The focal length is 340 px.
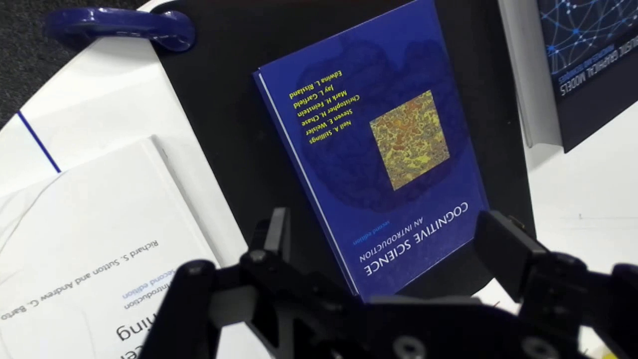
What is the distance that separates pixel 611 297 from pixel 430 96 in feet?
0.836

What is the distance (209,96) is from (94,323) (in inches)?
7.92

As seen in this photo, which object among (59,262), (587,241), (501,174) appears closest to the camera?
(59,262)

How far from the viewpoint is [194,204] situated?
1.019ft

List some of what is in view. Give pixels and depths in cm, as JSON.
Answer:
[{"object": "dark book", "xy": [593, 65], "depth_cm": 40.3}, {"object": "black mat", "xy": [214, 110], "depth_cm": 30.1}, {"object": "white book", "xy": [74, 239], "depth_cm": 24.9}, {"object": "blue book", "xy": [343, 164], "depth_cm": 31.1}]

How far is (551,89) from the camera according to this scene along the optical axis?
0.390 m

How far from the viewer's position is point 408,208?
1.138 feet

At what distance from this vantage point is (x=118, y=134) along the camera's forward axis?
280 mm

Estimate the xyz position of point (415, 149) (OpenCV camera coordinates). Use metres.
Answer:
(0.100, -0.029, 0.337)

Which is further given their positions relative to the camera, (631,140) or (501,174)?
(631,140)

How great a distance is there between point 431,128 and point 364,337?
0.299 meters

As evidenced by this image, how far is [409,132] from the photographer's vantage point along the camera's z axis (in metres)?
0.332

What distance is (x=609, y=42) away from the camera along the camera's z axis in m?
0.407

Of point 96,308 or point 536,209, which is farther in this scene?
point 536,209

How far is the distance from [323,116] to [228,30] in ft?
0.360

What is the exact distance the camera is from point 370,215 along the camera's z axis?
1.087 ft

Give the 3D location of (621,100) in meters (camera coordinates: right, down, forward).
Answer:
(0.392, -0.100, 0.436)

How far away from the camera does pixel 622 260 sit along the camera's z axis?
1.893 ft
